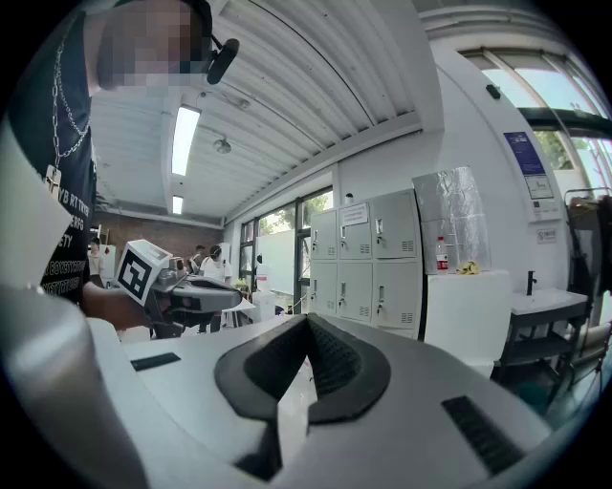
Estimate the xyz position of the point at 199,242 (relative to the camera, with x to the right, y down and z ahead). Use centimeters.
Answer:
(-358.7, -3.3, 416.0)

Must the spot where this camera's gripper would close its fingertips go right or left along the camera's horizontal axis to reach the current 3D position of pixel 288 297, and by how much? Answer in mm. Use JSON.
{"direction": "left", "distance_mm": 366}

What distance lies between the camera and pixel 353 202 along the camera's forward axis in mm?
1113

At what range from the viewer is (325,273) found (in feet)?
4.04

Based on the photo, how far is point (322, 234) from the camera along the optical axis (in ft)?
4.28

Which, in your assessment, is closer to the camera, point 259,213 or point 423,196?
point 423,196

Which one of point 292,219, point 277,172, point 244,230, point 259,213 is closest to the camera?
point 277,172

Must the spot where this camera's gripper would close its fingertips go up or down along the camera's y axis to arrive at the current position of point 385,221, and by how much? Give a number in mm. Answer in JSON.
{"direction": "up", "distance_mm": 205}

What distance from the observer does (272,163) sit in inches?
85.98

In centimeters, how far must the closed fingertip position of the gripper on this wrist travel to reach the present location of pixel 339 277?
108.0

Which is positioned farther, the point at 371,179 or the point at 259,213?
the point at 259,213

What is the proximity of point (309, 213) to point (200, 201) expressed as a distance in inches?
124.45

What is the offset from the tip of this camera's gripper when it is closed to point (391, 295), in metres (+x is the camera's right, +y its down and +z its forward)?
(0.554, 0.289, 0.725)

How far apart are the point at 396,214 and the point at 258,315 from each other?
243.5cm

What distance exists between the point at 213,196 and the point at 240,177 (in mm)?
1255

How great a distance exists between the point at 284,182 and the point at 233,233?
273.9 cm

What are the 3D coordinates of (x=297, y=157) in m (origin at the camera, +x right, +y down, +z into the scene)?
(-0.145, -1.332, 2.039)

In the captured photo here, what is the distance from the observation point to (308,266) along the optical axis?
2.48 m

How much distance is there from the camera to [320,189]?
242.5 centimetres

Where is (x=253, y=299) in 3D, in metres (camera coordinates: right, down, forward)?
(-0.948, 1.003, 2.387)

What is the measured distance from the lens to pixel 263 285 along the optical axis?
2.38 meters

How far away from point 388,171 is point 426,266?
1.10 meters

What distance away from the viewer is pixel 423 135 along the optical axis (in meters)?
1.06

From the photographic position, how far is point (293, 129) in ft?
4.92

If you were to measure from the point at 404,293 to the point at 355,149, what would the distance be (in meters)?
1.66

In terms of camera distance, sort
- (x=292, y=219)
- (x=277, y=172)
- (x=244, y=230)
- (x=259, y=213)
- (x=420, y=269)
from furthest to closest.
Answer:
(x=244, y=230) > (x=259, y=213) > (x=292, y=219) > (x=277, y=172) > (x=420, y=269)

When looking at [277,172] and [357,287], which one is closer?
[357,287]
